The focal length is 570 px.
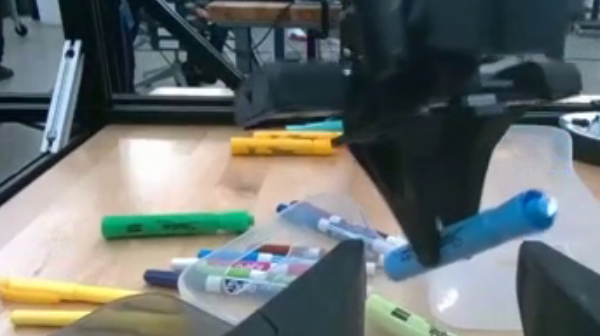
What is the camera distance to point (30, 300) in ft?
1.368

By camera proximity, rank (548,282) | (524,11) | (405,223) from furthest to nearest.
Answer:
(405,223) → (524,11) → (548,282)

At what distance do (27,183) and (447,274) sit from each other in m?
0.450

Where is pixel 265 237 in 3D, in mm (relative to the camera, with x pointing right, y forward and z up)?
(-24, 440, -54)

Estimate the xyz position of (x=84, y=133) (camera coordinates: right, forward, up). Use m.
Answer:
(-0.272, 0.772, 0.044)

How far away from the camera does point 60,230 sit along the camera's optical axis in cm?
52.8

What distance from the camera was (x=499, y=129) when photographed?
27.5cm

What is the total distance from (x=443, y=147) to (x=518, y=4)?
0.079 meters

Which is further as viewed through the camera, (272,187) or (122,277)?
(272,187)

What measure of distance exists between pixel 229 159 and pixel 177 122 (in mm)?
156

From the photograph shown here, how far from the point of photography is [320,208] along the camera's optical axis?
19.15 inches

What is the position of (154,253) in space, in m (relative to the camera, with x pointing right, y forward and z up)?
(-0.117, 0.481, -0.070)

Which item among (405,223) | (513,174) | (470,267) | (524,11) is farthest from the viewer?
(513,174)

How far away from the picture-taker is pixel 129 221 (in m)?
0.504

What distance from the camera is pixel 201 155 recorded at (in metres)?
0.687

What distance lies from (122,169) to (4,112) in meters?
0.296

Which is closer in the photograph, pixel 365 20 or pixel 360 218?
pixel 365 20

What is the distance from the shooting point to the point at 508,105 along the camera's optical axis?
280 mm

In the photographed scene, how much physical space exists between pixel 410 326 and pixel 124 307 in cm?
16.8

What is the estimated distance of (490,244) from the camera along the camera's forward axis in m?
0.249

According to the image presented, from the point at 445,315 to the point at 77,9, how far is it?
60.6 centimetres

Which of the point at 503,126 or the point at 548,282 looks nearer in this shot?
the point at 548,282

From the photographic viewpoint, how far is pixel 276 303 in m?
0.081
